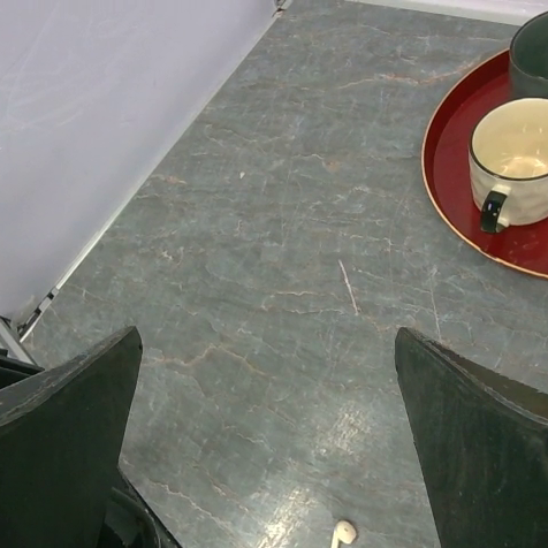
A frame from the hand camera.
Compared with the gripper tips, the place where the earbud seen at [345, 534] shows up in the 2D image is lower.
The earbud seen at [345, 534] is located 312 mm from the end effector's fingertips.
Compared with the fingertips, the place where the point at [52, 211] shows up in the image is higher.
